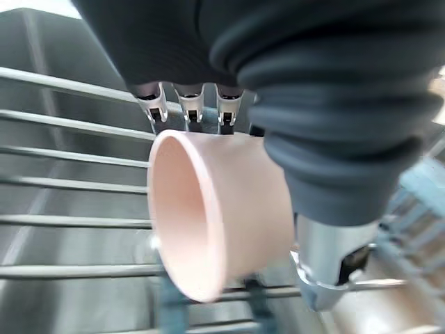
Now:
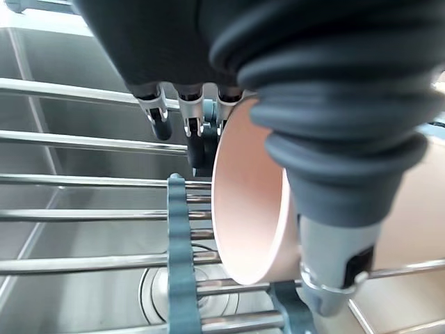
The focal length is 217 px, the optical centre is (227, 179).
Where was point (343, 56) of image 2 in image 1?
on the gripper
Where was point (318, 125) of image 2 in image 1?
on the gripper
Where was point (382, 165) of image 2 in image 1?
on the gripper
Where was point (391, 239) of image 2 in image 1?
hidden
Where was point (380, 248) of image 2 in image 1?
hidden
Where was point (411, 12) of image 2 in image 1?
on the gripper
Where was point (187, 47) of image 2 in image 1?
on the gripper
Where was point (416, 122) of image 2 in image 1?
on the gripper
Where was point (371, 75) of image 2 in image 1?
on the gripper
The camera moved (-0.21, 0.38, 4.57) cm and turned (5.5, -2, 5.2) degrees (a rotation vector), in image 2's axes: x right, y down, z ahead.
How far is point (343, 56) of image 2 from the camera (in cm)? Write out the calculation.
In image 1: it moves with the camera, so can't triangulate
Depth ≈ 4.4 cm
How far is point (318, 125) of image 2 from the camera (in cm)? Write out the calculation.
In image 1: it moves with the camera, so can't triangulate
Depth ≈ 5.0 cm
